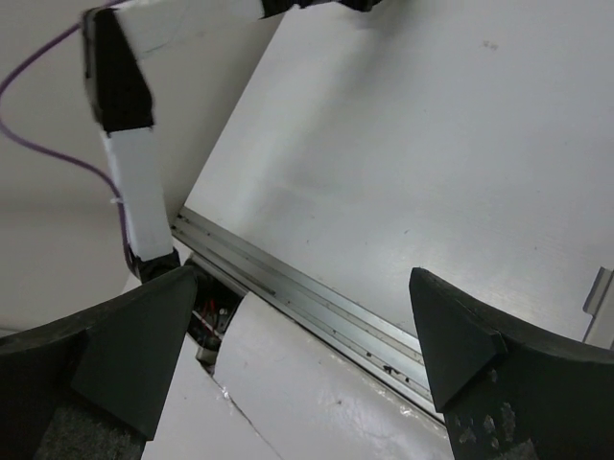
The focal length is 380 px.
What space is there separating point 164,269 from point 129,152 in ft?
0.60

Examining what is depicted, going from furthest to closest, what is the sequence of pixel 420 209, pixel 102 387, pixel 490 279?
pixel 420 209, pixel 490 279, pixel 102 387

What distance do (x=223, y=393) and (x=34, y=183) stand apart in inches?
20.92

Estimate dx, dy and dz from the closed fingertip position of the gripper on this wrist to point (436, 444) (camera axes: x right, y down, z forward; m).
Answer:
(0.123, 0.191, 0.212)

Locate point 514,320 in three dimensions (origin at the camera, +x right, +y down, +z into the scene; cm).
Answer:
(4.8, 2.2, 9.0)

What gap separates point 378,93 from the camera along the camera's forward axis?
0.59 meters

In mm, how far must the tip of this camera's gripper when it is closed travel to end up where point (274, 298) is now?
446

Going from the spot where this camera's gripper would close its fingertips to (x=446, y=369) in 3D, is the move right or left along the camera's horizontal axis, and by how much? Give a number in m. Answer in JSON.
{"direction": "right", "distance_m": 0.044}

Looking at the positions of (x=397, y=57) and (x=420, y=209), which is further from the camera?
(x=397, y=57)

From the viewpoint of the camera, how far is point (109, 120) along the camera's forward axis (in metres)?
0.43

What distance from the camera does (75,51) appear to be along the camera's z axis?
693 millimetres

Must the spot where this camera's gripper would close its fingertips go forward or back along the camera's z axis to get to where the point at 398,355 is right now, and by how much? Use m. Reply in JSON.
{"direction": "forward", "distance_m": 0.278}

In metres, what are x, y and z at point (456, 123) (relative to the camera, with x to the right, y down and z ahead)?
(0.181, -0.134, 0.482)

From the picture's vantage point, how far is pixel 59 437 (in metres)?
0.07

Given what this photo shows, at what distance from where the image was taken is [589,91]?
1.290 feet

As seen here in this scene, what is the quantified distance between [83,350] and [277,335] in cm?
47.2

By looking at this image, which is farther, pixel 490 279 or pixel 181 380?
pixel 181 380

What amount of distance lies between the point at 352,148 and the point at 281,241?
0.607 ft

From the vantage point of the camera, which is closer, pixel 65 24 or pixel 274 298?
pixel 274 298

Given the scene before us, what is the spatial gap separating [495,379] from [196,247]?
74.7 cm

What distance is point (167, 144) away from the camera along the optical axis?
2.774ft

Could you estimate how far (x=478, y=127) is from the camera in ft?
1.51

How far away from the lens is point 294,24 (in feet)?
2.74

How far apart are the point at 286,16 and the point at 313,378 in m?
0.79

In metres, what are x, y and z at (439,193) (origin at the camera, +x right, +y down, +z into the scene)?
(0.152, -0.042, 0.461)

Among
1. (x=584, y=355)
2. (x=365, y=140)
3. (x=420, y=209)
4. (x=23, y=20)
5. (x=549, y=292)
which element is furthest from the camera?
(x=23, y=20)

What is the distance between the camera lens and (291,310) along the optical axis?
55.2 centimetres
